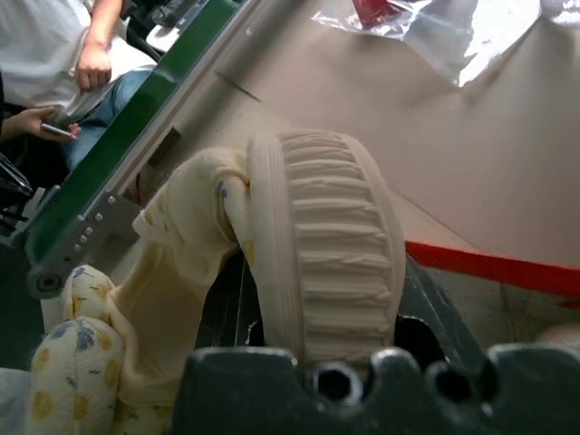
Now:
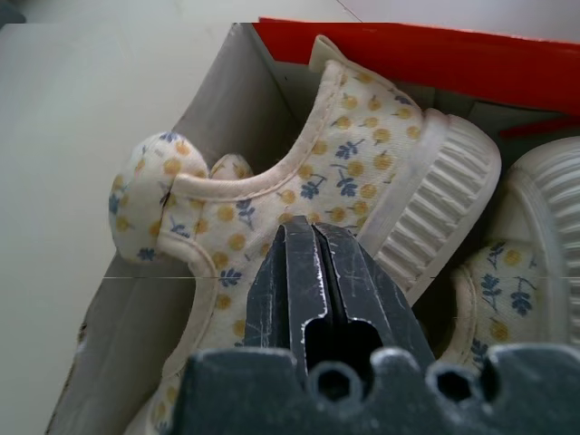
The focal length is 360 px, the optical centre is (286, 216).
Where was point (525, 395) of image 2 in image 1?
on the gripper
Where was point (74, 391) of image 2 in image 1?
out of view
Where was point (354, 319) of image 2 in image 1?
on the gripper
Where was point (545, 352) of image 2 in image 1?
on the gripper
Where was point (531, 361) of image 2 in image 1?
on the gripper
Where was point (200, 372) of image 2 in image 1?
on the gripper
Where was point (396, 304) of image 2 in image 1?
on the gripper
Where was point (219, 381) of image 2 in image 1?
on the gripper
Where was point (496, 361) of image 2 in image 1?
on the gripper
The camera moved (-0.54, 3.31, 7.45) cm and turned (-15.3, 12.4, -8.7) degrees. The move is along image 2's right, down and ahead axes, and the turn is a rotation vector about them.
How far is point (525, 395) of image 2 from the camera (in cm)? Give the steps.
Same point in image 1: it moves with the camera, so can't triangulate
Depth: about 4.6 cm
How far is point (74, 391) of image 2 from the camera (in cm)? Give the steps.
Same point in image 1: out of view, so can't triangulate
Depth: about 10.8 cm
